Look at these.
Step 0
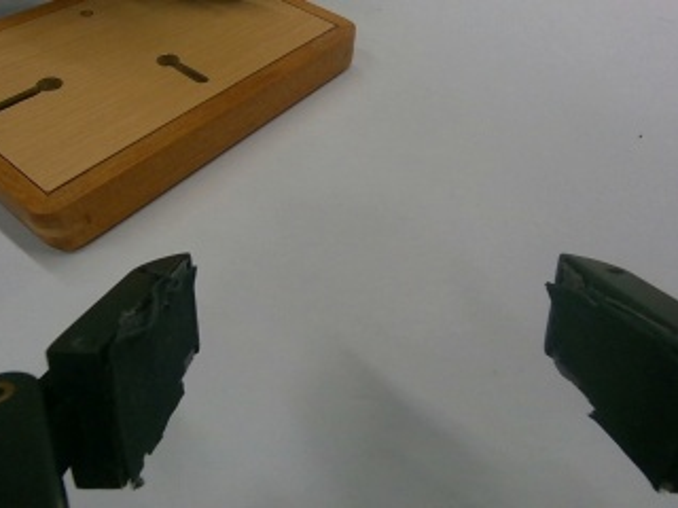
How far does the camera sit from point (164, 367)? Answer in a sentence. The camera is 7.8 cm from point (164, 367).
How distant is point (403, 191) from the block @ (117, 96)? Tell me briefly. approx 11.9 cm
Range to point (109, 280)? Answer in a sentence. Point (109, 280) sits about 15.4 cm away.
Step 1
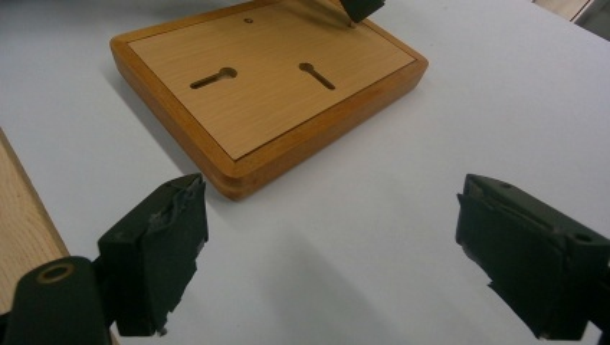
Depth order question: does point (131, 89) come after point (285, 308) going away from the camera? Yes
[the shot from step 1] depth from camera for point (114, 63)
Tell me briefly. Roughly 19.7 cm.
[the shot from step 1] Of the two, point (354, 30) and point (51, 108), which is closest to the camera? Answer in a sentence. It looks like point (51, 108) is nearer.
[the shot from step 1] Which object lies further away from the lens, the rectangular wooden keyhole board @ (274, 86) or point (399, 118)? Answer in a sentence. Point (399, 118) is deeper.
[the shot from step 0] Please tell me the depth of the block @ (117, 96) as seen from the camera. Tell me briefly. Estimated at 17.7 cm.
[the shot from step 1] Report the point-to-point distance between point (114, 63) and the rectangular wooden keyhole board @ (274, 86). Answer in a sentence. It's about 10.8 cm.
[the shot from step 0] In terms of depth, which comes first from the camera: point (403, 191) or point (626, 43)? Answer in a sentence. Point (403, 191) sits closer.
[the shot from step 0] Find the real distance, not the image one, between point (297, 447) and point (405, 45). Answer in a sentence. It comes to 22.2 cm.
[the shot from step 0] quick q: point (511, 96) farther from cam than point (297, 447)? Yes
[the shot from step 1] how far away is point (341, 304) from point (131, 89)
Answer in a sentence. The distance is about 16.9 cm.
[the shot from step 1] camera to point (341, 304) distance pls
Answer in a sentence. I'd estimate 13.7 cm.
